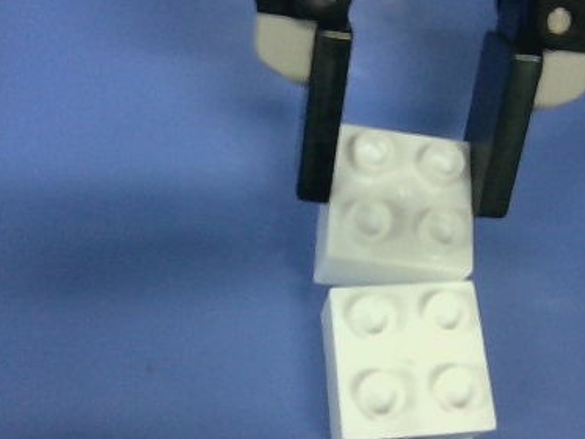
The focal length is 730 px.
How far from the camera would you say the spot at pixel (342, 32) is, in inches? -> Roughly 5.4 inches.
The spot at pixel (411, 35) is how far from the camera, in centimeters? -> Roughly 20.5 centimeters.
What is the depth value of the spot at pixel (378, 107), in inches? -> Roughly 7.7 inches.
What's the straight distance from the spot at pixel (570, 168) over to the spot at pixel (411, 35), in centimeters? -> Roughly 5.8 centimeters.
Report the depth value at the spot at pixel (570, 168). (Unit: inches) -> Roughly 7.5 inches.
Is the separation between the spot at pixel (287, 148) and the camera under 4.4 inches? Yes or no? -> No.
